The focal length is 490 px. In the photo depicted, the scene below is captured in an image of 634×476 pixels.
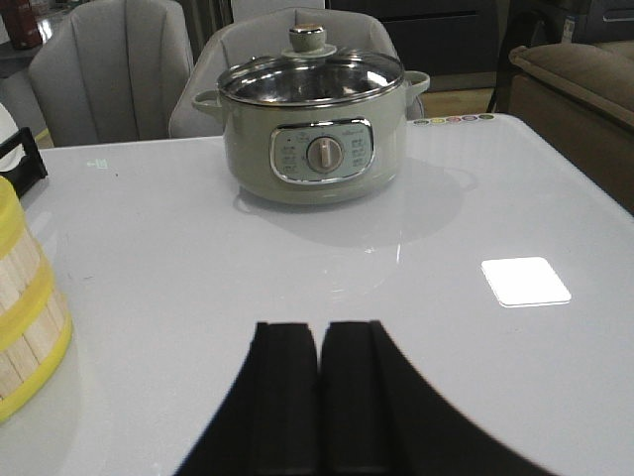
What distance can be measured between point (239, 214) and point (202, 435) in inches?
21.77

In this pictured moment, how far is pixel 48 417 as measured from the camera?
377 millimetres

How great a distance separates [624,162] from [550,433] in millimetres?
999

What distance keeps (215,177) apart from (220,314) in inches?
12.06

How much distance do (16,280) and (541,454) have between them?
39.7 cm

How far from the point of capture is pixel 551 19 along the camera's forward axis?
5.685 ft

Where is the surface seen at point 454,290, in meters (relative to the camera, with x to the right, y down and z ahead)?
(0.134, 0.060, 0.466)

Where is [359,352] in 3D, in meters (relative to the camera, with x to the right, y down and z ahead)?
(0.010, 0.027, 0.104)

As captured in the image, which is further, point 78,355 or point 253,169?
point 253,169

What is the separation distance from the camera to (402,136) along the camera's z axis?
2.052ft

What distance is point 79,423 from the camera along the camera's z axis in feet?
1.217

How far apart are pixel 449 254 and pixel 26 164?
1.987ft

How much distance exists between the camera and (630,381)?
370 mm

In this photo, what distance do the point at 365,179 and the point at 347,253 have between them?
0.344 feet

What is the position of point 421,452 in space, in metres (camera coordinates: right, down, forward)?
(0.016, 0.033, 0.071)

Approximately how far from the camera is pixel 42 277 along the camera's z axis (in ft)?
1.363

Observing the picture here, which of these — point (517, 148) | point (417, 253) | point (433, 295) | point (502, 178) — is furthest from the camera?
point (517, 148)

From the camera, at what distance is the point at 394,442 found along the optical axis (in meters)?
0.078

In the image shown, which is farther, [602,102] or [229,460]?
[602,102]

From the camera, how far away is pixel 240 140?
22.99 inches

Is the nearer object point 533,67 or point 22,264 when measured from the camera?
point 22,264

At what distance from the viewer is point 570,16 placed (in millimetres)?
1616

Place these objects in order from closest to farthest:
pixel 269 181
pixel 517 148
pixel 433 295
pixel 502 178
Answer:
1. pixel 433 295
2. pixel 269 181
3. pixel 502 178
4. pixel 517 148
